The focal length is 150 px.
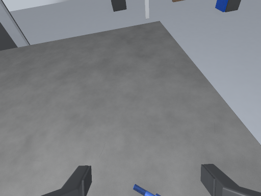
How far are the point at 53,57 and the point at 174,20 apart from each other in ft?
7.062

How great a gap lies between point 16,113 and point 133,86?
281 millimetres

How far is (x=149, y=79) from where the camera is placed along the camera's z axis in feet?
1.259

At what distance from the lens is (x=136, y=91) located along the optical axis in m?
0.361

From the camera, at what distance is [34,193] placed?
0.234 m

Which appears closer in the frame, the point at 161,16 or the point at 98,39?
the point at 98,39

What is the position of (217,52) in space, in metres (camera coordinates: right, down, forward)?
(0.886, -0.463, 1.554)

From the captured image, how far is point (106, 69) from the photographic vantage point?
0.438 metres

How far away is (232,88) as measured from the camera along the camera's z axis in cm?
119.6

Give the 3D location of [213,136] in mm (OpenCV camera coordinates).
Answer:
(141, 65, 263)

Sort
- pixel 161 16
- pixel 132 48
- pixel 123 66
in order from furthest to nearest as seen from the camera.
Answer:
pixel 161 16 → pixel 132 48 → pixel 123 66

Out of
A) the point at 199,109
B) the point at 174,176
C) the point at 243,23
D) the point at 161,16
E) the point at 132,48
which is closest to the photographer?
the point at 174,176

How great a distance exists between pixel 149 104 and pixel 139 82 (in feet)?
0.260

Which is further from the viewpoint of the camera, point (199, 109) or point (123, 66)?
point (123, 66)

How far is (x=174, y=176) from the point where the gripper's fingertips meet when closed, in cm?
13.8

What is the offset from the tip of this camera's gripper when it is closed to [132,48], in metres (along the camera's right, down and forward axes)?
(-0.006, -0.216, 0.386)

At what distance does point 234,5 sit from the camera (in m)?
2.152

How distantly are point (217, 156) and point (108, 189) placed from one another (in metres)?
0.174

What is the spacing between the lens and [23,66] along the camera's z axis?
0.507 m

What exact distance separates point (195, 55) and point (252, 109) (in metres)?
0.753

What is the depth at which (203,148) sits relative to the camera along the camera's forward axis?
25.0 centimetres

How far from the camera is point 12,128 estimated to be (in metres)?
0.328

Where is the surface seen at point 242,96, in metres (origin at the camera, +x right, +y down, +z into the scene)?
(0.833, -0.013, 1.136)

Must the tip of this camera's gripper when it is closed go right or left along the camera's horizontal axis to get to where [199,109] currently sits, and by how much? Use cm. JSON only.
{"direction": "right", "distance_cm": 12.5}

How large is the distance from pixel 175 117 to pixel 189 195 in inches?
5.11

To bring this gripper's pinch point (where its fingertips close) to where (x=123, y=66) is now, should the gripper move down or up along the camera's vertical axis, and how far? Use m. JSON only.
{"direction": "up", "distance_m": 0.147}

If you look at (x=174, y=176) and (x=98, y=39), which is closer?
(x=174, y=176)
